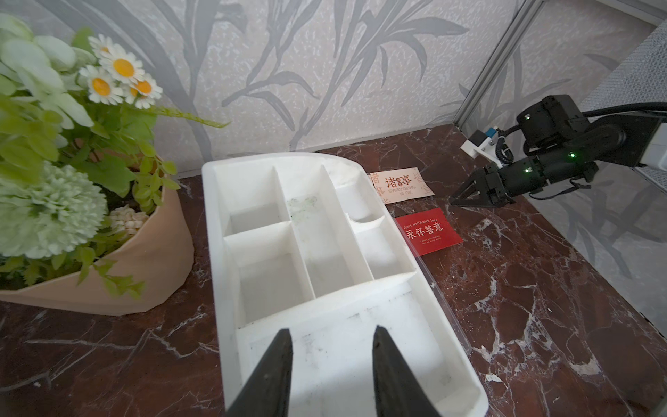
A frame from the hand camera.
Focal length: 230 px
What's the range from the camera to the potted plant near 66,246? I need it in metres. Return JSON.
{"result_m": 0.170}
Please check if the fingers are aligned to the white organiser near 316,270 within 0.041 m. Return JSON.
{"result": false}
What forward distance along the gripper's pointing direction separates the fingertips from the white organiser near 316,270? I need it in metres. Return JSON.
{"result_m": 0.114}
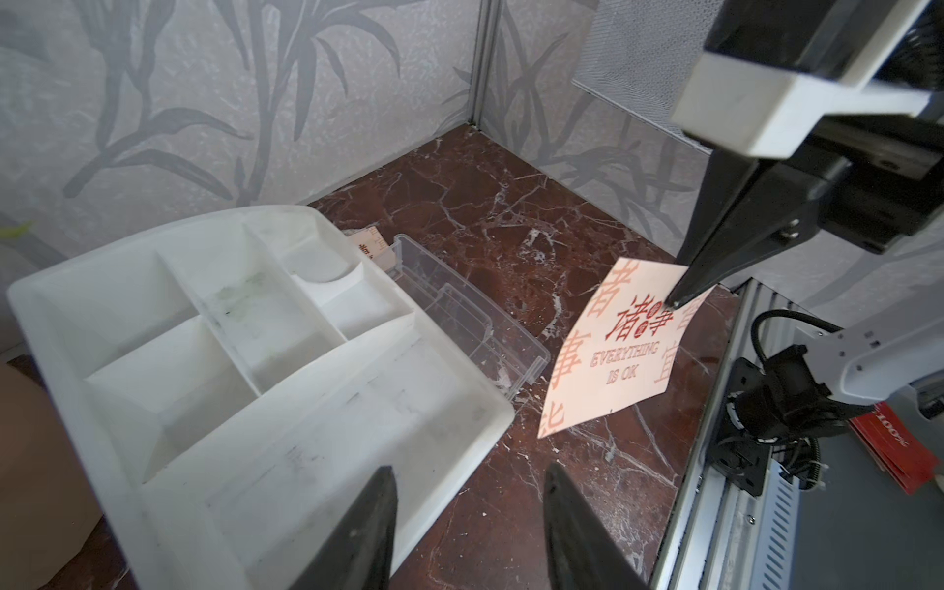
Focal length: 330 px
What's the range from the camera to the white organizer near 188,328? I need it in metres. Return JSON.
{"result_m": 0.192}
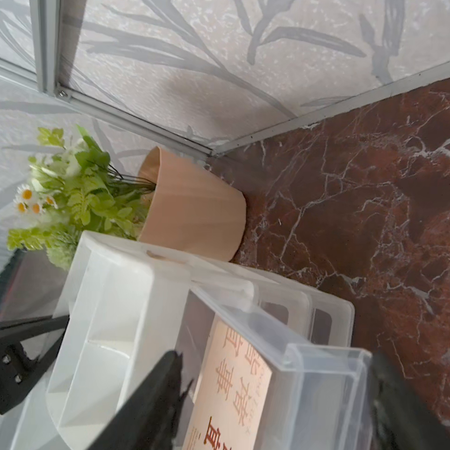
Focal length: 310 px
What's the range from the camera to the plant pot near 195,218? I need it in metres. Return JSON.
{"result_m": 0.520}
